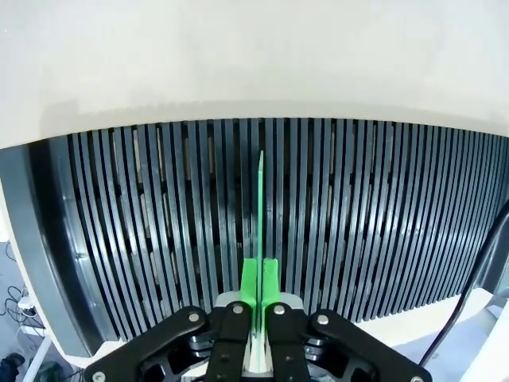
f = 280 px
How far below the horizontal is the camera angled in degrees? 72
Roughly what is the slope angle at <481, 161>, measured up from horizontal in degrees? 2
